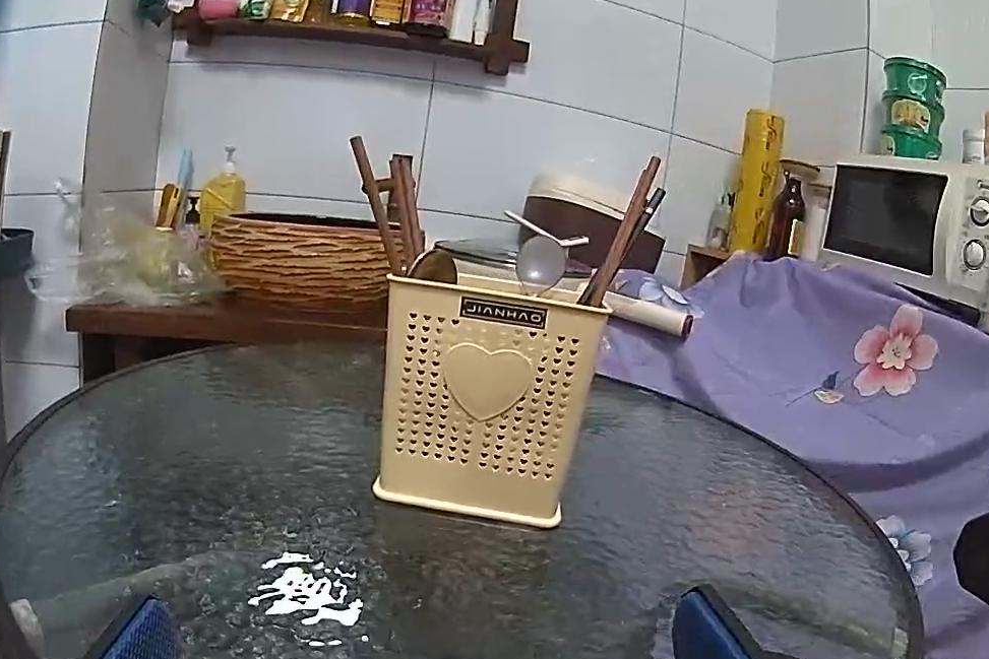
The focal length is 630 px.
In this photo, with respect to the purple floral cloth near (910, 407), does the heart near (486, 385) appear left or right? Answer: left
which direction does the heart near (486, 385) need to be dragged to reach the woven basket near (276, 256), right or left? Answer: left
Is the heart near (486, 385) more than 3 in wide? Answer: No
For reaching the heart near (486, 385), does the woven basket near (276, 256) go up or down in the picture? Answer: down
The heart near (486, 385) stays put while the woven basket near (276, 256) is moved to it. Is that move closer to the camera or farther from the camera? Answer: closer
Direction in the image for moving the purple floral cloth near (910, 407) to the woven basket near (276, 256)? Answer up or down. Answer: up
